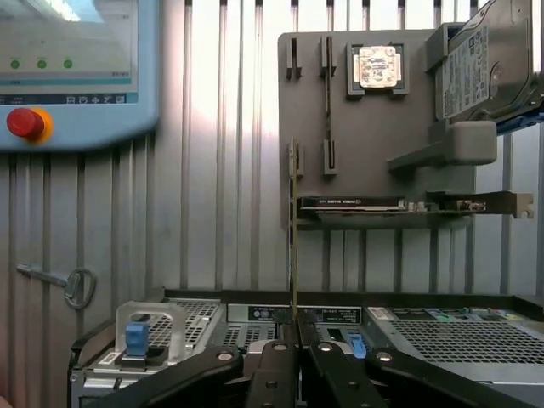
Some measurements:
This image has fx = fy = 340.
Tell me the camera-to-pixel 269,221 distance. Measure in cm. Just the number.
37.1
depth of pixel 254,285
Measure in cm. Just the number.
37.1
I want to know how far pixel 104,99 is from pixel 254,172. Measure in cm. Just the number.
17.2
